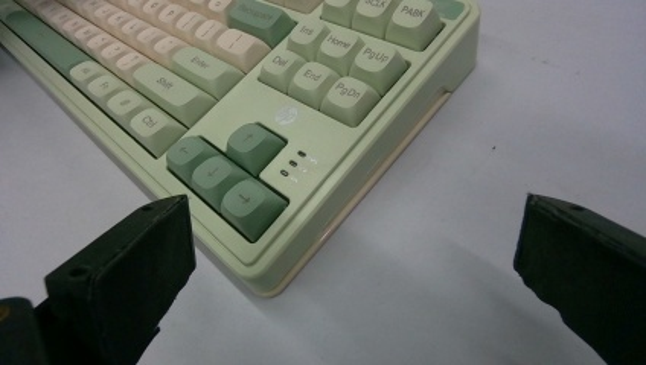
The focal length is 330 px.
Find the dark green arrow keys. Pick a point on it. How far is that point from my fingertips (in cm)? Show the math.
Where the fingertips would meet: at (348, 201), depth ≈ 11.2 cm
Dark green arrow keys: at (221, 178), depth ≈ 12.0 cm
Ahead = object depth − fingertip depth = 12.0 − 11.2 = 0.8 cm
Right of the fingertips ≈ -4.5 cm
Down from the fingertips ≈ -0.8 cm
Total distance = √(ahead² + right² + down²) = √(0.8² + (-4.5)² + (-0.8)²) = 4.6 cm
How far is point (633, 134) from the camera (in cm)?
13.1
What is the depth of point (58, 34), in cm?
21.1
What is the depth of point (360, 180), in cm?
13.0
